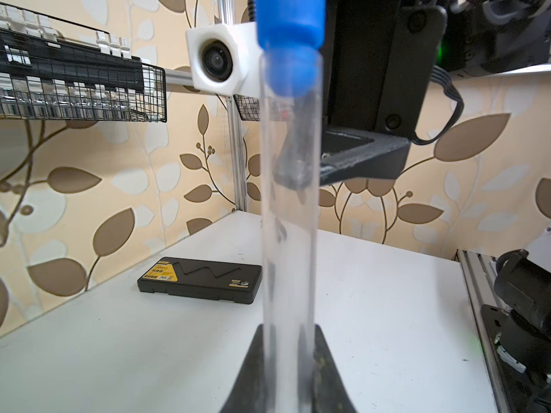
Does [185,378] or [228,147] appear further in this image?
[228,147]

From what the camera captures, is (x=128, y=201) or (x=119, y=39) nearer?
(x=119, y=39)

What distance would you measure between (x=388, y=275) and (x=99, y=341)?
0.556 m

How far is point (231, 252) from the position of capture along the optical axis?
2.039 feet

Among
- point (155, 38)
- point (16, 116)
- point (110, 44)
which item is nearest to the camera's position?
point (16, 116)

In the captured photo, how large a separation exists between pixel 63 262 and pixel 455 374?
0.718 meters

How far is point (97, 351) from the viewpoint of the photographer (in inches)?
14.87

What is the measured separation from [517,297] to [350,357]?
24.0 centimetres

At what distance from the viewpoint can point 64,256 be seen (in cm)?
49.8

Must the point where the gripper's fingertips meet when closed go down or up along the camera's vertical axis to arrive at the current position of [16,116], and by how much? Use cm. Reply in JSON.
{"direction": "up", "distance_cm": 15.5}

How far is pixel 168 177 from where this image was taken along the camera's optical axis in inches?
26.37

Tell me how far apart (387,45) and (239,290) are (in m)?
0.425

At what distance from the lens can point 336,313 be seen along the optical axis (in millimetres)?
419

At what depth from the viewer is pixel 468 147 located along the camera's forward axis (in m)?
0.521

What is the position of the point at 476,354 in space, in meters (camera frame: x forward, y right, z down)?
(0.335, 0.308, 0.213)

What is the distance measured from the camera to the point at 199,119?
73.2 cm

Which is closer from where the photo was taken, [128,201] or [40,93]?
[40,93]

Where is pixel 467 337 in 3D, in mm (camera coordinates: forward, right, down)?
(359, 315, 202)

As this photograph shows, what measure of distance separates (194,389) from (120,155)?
1.602 feet

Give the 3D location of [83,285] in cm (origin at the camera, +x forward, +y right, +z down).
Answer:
(53.0, -41.7, 16.2)

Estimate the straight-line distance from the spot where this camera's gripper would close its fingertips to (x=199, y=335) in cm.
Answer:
36.0

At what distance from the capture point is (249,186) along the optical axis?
0.924 meters

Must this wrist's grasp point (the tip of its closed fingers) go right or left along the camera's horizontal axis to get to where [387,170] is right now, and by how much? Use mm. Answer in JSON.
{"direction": "right", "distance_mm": 50}

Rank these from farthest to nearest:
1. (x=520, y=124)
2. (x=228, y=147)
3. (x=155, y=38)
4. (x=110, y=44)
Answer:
(x=228, y=147) > (x=155, y=38) > (x=520, y=124) > (x=110, y=44)

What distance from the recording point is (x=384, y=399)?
0.951 feet

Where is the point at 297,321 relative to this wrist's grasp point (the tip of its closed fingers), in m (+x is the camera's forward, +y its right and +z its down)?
(-0.032, 0.000, -0.021)

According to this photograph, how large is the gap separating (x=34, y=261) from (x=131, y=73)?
1.233 ft
